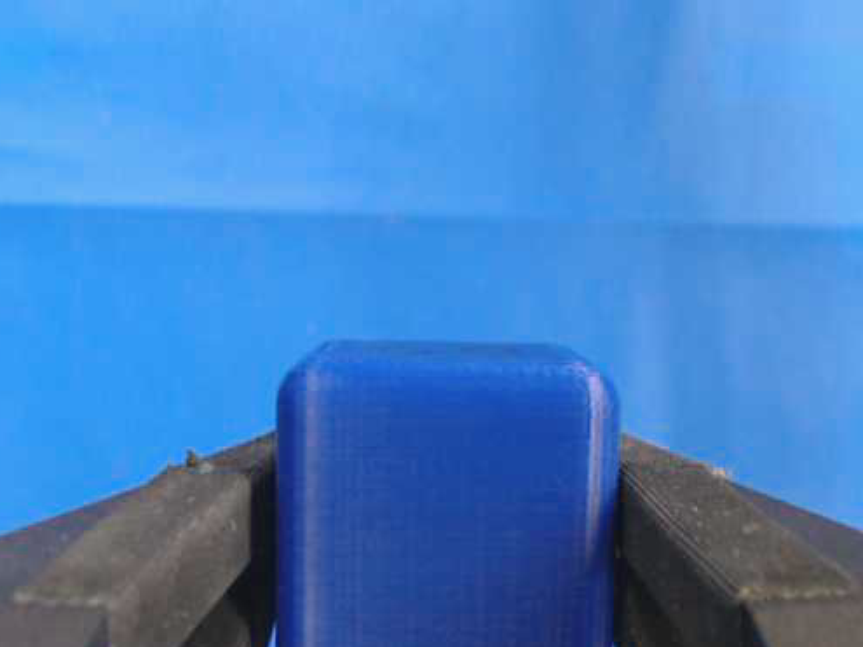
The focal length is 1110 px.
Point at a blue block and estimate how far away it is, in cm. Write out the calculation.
Pixel: (441, 518)
Endpoints: (277, 517), (611, 520)
Span in pixels = sqrt((611 - 277)^2 + (520 - 517)^2) = 334 px
Real span ≈ 4.0 cm
Depth = focal length * real span / span in pixels = 1110 * 4.0 / 334 = 13.3 cm
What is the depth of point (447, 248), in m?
0.368
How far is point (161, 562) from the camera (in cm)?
11.0
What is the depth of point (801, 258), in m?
0.377
